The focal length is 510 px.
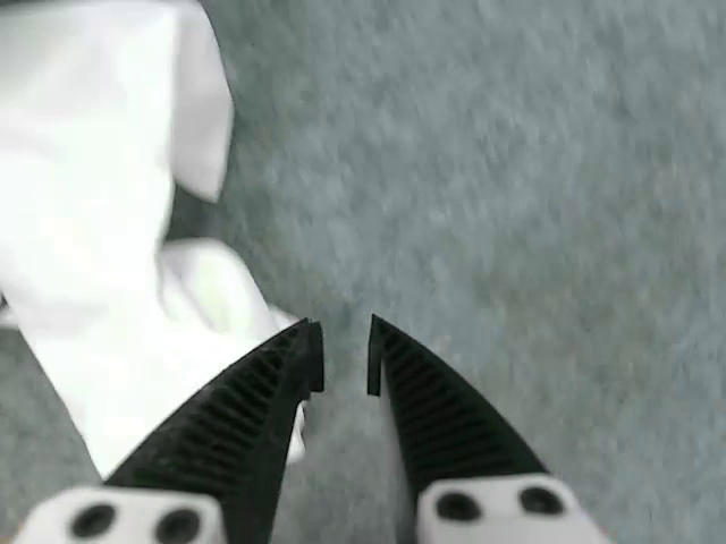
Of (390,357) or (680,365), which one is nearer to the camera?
(390,357)

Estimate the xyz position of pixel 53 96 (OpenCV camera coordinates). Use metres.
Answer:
(-0.109, -0.060, 0.186)

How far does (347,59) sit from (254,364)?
0.489 feet

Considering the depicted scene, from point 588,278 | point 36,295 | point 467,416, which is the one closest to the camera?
point 467,416

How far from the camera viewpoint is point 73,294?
193mm

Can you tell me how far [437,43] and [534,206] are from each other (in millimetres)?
86

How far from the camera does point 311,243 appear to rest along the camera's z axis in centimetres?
23.1

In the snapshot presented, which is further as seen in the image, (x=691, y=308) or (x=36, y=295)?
(x=691, y=308)

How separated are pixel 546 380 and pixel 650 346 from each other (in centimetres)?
5.8

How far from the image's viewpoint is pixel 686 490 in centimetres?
29.5

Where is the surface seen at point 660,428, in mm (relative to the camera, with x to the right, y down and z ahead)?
(166, 90, 282)

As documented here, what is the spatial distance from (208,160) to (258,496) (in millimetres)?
155

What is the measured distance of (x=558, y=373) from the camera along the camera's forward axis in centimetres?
26.4

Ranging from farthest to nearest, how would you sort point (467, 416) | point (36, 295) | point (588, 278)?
point (588, 278) > point (36, 295) > point (467, 416)

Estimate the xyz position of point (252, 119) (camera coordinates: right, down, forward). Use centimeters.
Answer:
(-4.3, -6.1, 21.6)

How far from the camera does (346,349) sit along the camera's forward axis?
0.25 meters

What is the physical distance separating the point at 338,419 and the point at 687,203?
0.20 m

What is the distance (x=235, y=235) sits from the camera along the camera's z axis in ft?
0.74

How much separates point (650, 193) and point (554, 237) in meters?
0.05

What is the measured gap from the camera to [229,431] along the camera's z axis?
93 mm

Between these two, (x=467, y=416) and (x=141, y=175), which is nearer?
(x=467, y=416)

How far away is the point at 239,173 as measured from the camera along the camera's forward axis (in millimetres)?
220

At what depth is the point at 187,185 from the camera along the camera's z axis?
0.701 feet
